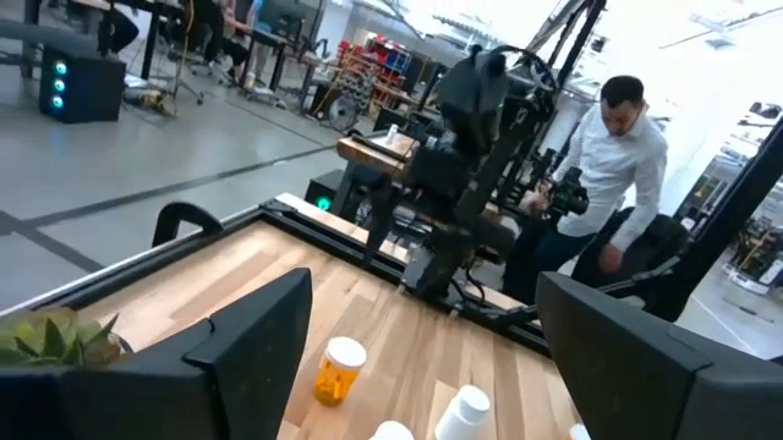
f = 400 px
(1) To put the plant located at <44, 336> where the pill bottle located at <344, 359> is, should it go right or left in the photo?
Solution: right
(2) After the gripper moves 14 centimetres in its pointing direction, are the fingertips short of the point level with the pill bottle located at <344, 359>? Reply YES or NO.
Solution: YES
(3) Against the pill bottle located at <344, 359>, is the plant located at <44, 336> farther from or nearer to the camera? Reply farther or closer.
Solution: closer
